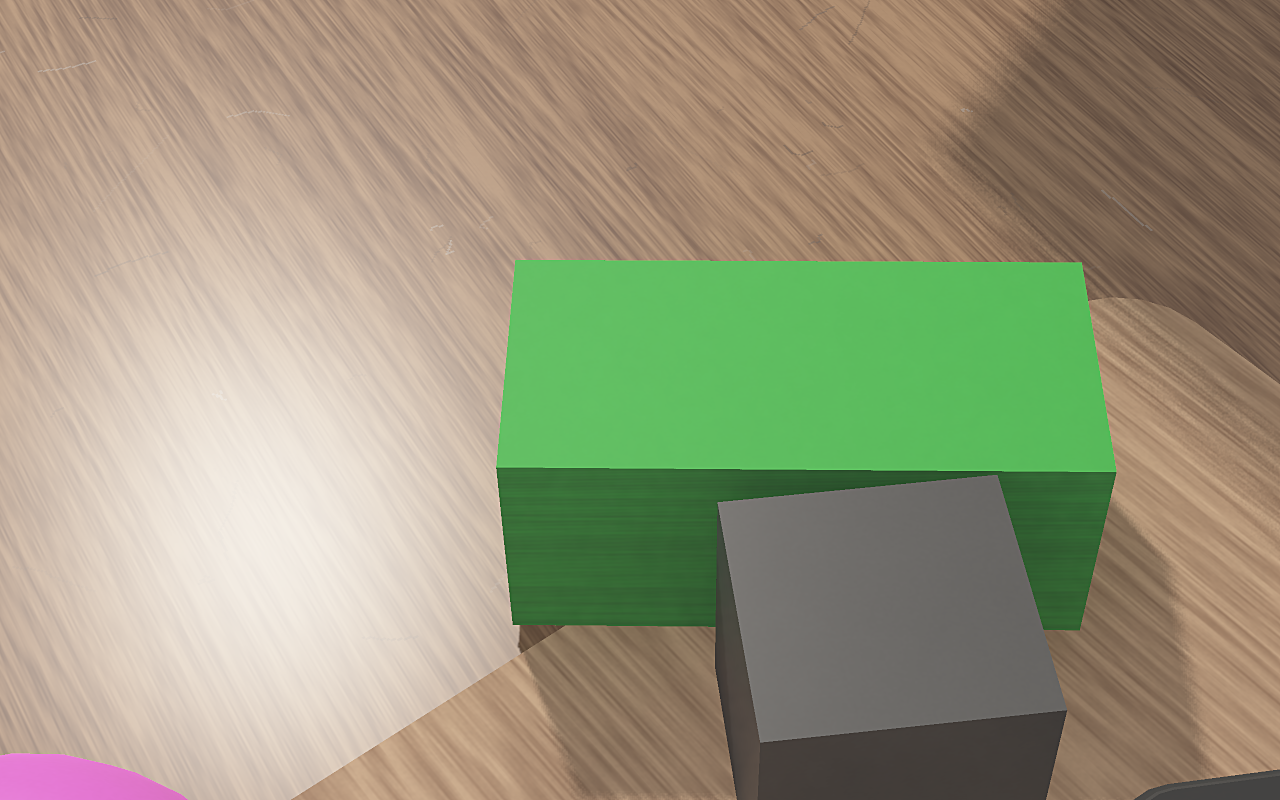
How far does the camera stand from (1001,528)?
11.55 inches

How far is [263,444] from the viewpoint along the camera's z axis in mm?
363

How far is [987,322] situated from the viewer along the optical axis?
32.3 centimetres

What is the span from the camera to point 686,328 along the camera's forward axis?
1.059ft

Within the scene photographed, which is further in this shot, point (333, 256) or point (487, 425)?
point (333, 256)

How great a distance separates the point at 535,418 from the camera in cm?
31.1

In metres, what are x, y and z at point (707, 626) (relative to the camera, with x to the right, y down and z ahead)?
(0.011, 0.036, 0.332)

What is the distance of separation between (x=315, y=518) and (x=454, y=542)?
0.024 meters

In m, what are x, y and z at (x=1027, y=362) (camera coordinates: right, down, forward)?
(0.058, -0.006, 0.317)

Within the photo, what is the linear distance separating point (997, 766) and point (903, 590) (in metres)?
0.027

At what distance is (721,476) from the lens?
30.5 centimetres

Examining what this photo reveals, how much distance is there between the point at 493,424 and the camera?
1.199 feet

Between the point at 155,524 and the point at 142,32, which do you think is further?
the point at 142,32

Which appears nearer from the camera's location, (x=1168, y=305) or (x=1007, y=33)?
(x=1168, y=305)

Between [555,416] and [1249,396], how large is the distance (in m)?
0.129

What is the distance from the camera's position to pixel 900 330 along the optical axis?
322 millimetres

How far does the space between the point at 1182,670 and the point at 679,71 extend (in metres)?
0.169

